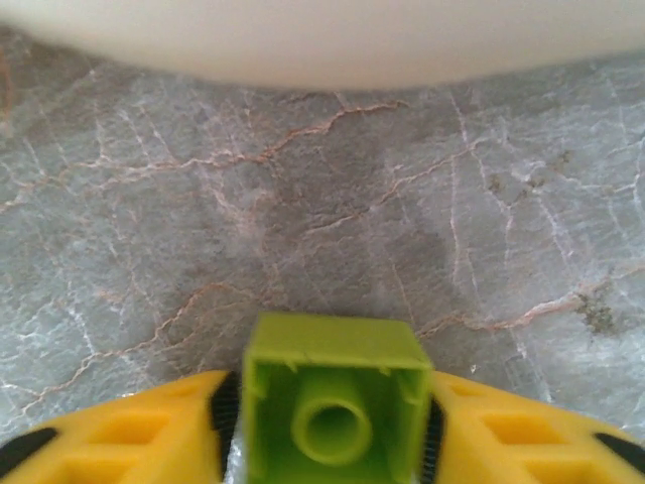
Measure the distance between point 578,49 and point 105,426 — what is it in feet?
0.376

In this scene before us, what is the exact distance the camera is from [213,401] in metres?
0.079

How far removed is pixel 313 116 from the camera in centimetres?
8.2

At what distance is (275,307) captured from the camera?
3.53 inches

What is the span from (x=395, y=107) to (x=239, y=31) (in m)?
0.035

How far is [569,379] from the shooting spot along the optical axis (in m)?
0.094

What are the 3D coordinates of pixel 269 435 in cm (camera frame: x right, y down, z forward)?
(-1.1, 4.2, 8.7)

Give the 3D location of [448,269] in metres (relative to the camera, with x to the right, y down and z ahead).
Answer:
(0.029, 0.006, 0.088)

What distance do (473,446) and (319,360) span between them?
0.094 feet

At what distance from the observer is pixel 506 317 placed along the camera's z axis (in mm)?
91

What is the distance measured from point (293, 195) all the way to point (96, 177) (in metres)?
0.042

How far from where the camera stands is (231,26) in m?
0.078

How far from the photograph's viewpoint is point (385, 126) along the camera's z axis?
8.3cm

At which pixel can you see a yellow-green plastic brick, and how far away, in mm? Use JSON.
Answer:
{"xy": [333, 378], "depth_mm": 79}

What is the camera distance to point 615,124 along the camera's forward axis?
3.27 inches
